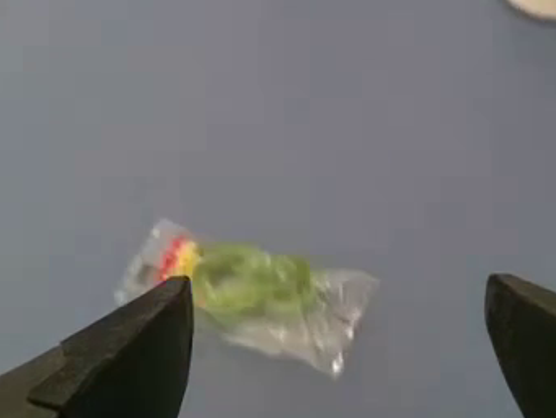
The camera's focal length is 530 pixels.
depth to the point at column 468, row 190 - 20.0 centimetres
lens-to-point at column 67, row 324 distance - 18.1 centimetres
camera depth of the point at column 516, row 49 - 23.5 centimetres
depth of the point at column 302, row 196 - 20.2 centimetres
